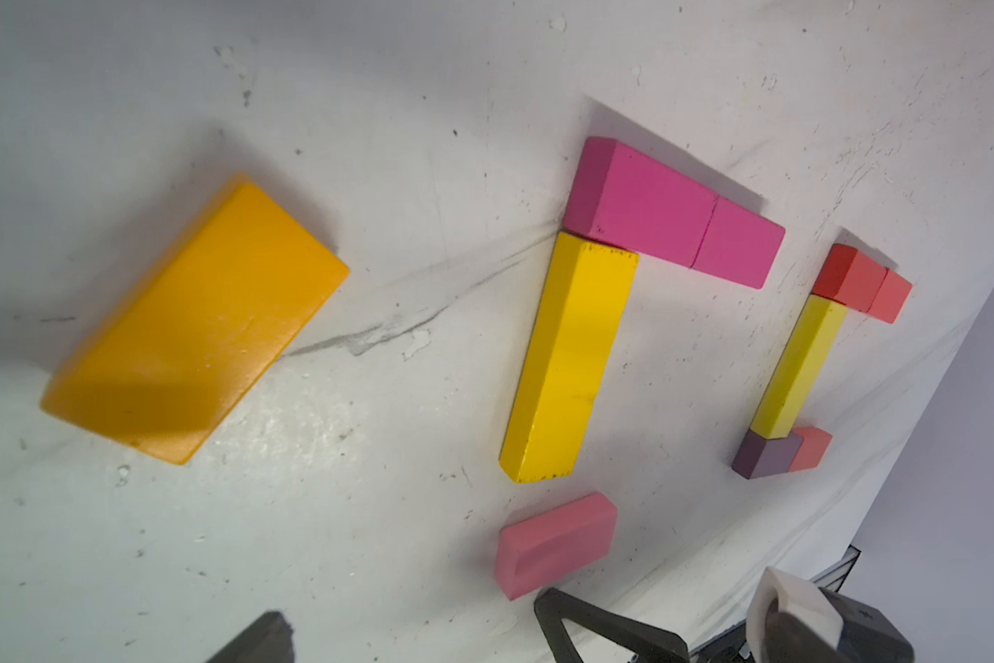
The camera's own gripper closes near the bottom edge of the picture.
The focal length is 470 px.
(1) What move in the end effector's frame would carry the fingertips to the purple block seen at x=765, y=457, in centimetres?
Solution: 15.5 cm to the right, 10.1 cm down, 19.3 cm forward
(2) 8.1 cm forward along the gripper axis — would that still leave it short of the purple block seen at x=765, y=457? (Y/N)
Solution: Y
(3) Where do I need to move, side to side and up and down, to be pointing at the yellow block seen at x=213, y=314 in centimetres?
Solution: 7.0 cm to the left, 5.2 cm up
